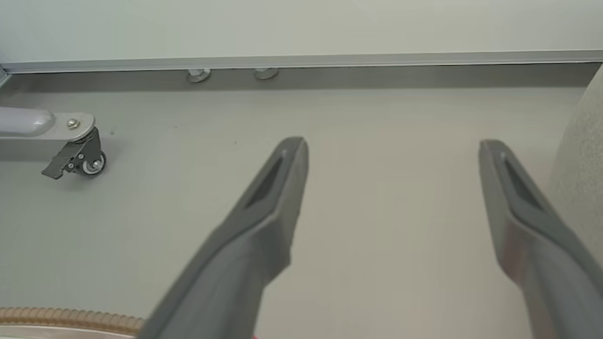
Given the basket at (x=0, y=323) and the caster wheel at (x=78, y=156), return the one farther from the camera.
caster wheel

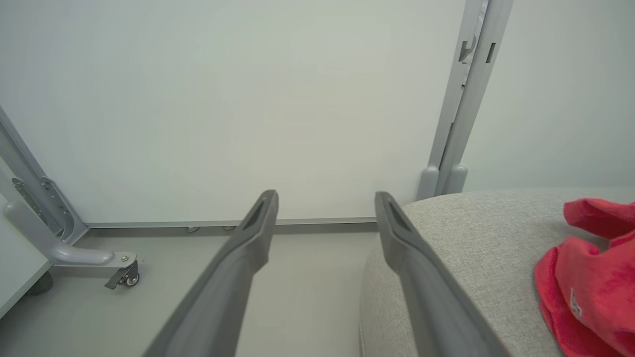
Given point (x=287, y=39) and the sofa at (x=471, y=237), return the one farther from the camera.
point (x=287, y=39)

